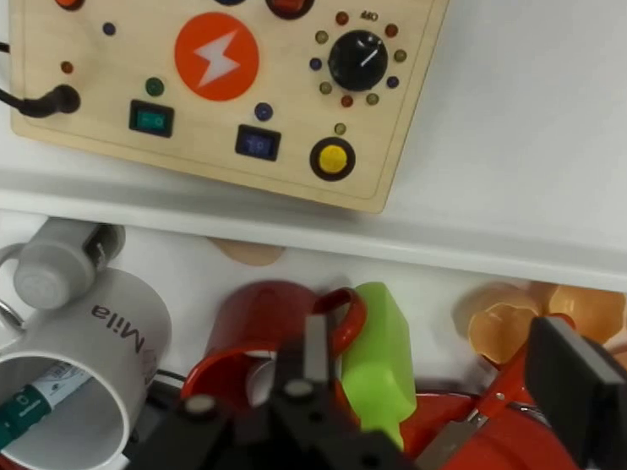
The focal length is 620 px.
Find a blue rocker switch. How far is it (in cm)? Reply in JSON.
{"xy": [258, 143], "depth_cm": 30.4}
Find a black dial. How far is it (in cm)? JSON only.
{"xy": [357, 61], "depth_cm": 27.8}
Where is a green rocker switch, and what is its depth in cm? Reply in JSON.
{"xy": [150, 118], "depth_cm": 30.2}
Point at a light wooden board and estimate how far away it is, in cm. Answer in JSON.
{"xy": [287, 76], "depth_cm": 28.9}
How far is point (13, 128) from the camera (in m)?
0.313
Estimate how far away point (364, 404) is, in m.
0.304
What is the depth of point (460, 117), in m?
0.321
